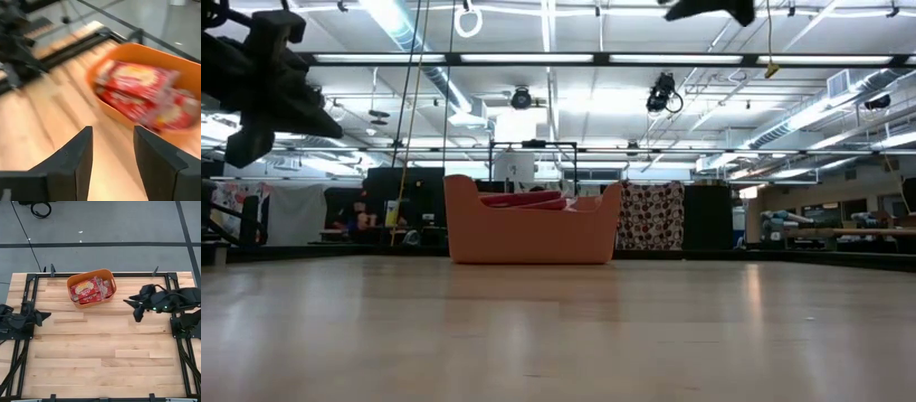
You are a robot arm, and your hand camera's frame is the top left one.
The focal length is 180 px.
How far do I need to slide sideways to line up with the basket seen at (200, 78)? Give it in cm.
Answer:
right 21.2
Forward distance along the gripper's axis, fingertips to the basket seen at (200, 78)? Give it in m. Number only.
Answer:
0.292
